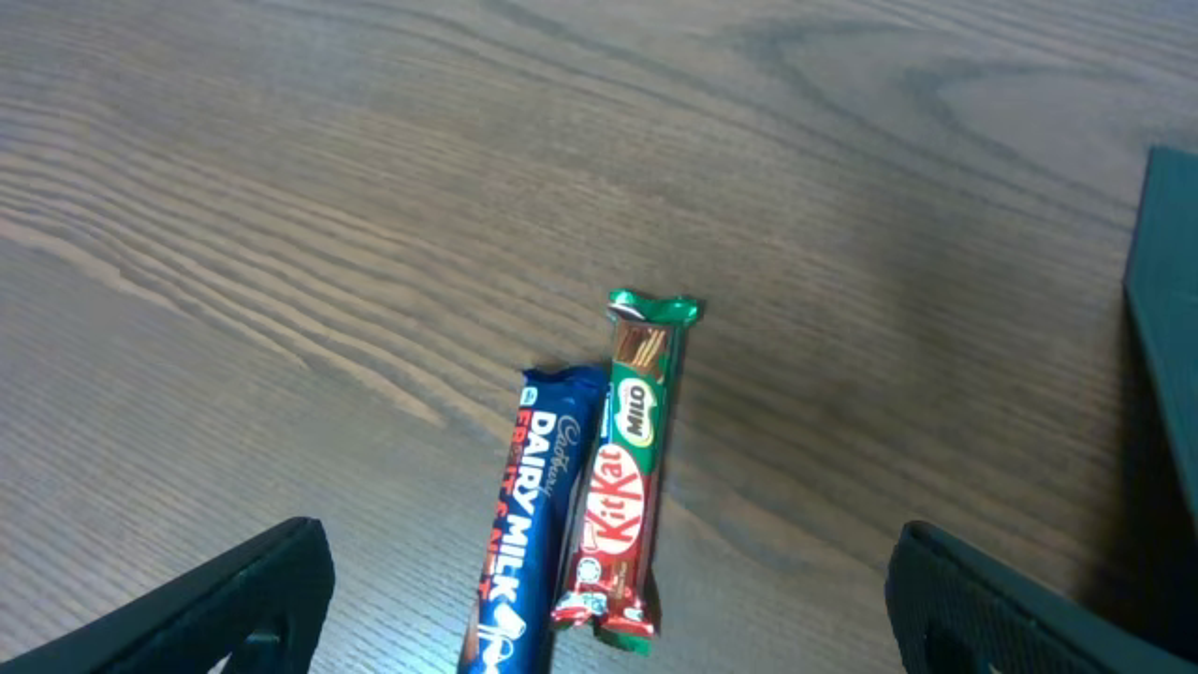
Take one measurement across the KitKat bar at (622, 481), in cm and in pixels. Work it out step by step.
Physical size ≈ 13.6 cm
Opposite edges: (602, 635), (648, 299)
Apparent size = √((648 - 602)² + (635 - 299)²) = 339 px
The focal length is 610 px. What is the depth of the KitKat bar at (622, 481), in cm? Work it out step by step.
Depth = focal length · physical size / apparent size = 610 · 13.6 / 339 = 24.5 cm
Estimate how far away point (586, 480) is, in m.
0.248
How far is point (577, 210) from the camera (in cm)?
30.4
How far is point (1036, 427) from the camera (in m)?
0.249
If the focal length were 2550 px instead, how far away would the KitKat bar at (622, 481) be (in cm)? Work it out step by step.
Depth = focal length · physical size / apparent size = 2550 · 13.6 / 339 = 102.3 cm
